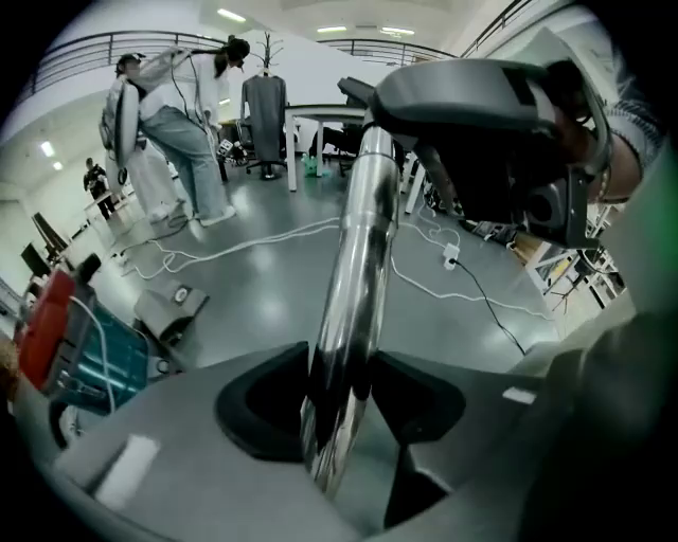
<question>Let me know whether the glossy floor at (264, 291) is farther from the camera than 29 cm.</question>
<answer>Yes</answer>
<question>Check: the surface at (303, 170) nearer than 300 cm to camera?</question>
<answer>Yes</answer>
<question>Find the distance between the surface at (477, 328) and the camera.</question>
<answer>53 cm</answer>
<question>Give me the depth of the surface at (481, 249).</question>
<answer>102 cm</answer>
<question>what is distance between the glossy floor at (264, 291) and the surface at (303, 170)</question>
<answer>220 cm</answer>
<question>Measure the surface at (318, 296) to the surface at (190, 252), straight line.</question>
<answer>81 cm</answer>
